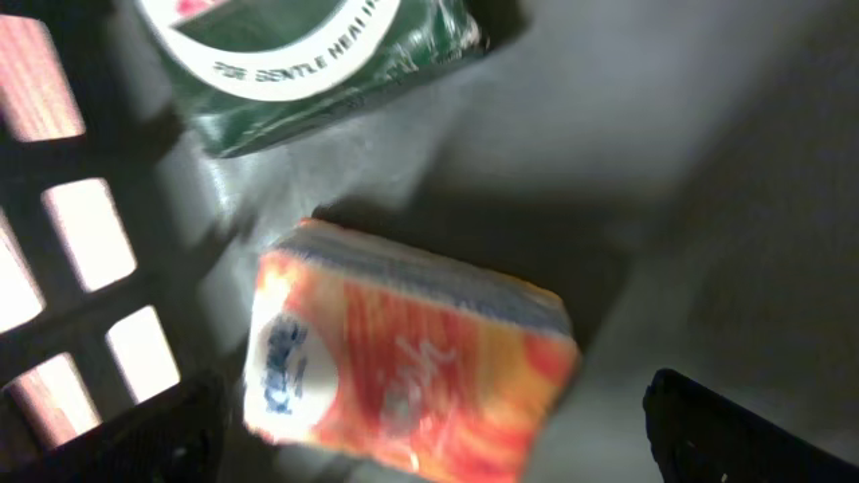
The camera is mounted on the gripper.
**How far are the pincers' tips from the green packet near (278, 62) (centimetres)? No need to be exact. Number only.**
8

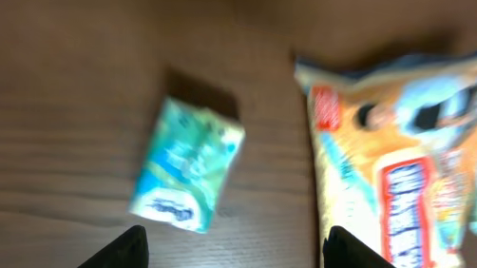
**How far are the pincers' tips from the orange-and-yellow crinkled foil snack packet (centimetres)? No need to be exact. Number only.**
14

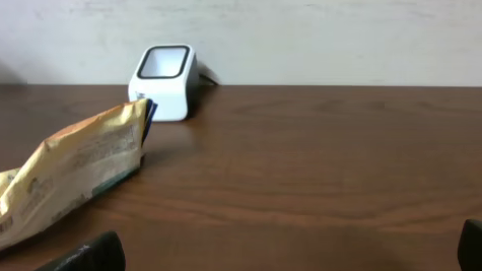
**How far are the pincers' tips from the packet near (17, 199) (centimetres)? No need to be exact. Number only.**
29

